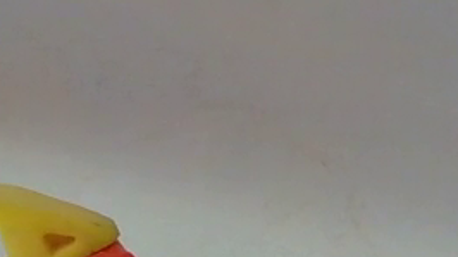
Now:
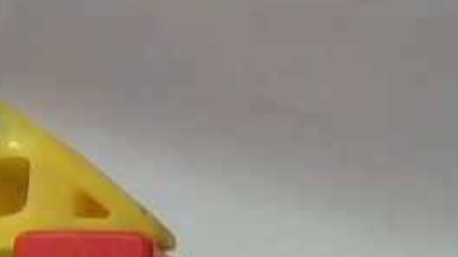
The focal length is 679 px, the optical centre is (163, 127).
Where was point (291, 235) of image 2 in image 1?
[251, 248]
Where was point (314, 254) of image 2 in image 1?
out of view
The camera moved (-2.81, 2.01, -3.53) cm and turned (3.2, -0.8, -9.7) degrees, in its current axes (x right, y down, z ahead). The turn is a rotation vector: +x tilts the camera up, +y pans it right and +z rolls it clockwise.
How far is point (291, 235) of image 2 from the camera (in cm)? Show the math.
Same point in image 1: (251, 248)
Lens distortion: small
With the camera's turn undone = (251, 248) rotated by (-3.2, 0.8, 9.7) degrees = (237, 302)
Shift in y = 302 − 235 = 67 px
Pixels from centre = 302 − 127 = 175 px
Depth = (focal length × move down − pixels from centre × move ahead) ÷ shift = (679 × 2.01 − 175 × (-3.53)) ÷ 67 = (1364.79 − (-617.75)) ÷ 67 = 1982.54 ÷ 67 = 29.6 cm
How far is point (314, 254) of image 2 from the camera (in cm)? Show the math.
Same point in image 1: out of view, so can't triangulate
Estimated depth ≈ 28.7 cm
